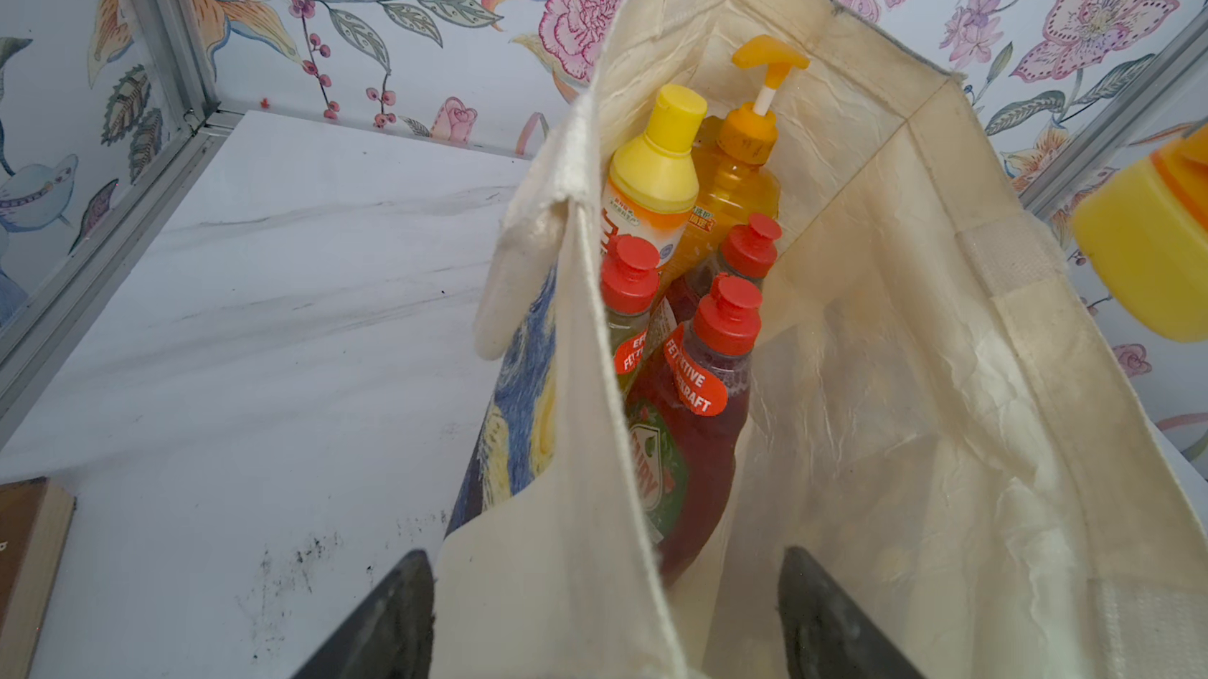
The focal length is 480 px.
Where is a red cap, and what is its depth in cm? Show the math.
Location: (727, 325)
Edge pixels: (715, 351), (744, 279)
Span in pixels = √((744 − 715)² + (351 − 279)²) = 78 px
Physical span ≈ 3.3 cm
Distance from the camera = focal length × physical span ÷ span in pixels = 480 × 3.3 ÷ 78 = 20.3 cm
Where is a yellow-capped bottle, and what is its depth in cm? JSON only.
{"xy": [650, 181], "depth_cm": 26.7}
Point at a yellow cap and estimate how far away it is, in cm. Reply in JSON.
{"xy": [680, 107], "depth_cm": 24.7}
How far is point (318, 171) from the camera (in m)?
0.49
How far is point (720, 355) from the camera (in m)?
0.22
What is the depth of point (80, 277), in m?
0.39
